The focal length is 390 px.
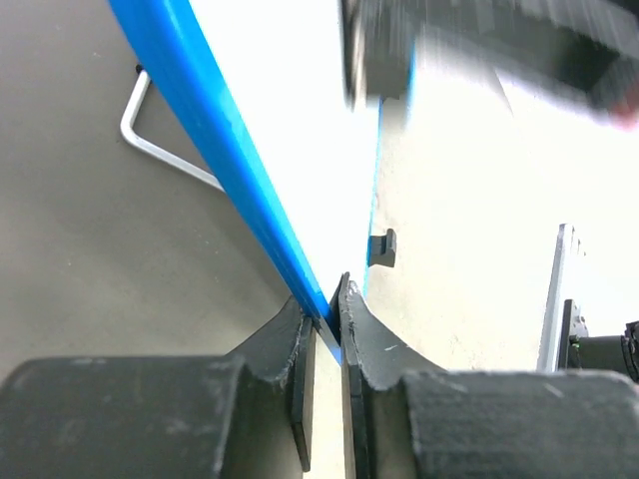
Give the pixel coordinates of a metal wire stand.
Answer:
(158,151)

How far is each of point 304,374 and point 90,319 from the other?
0.105 meters

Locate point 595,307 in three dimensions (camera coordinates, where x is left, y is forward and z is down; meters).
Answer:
(-0.502, 0.715, 0.126)

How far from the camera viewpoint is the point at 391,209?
1.015 feet

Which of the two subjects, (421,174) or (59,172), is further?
(421,174)

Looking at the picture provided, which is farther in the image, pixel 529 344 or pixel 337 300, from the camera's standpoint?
pixel 529 344

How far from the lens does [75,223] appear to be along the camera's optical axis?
148 millimetres

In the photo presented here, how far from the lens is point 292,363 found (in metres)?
0.078

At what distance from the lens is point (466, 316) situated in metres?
0.357

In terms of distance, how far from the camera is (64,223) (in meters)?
0.145

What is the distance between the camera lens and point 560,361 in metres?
0.502

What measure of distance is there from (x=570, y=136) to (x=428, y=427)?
0.755m

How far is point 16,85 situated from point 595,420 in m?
0.192

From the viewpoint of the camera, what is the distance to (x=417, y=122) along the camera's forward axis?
0.380m

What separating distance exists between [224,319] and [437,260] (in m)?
0.218

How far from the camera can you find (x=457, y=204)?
1.315ft

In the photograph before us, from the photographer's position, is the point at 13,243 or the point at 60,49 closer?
the point at 13,243

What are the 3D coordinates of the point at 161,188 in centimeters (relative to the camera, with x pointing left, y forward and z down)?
(7.4, 17.6, -2.4)
